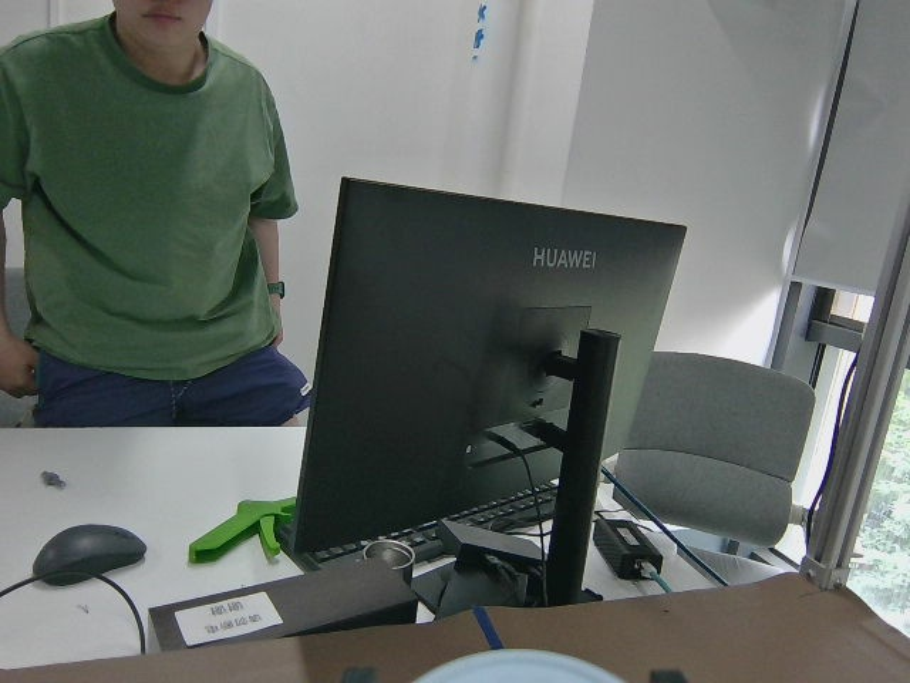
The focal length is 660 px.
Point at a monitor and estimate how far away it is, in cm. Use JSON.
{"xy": [457, 292], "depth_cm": 57.5}
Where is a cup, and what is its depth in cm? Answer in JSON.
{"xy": [395, 554], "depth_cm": 73.9}
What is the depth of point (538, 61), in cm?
199.9
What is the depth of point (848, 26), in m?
2.062
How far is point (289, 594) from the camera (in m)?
0.611
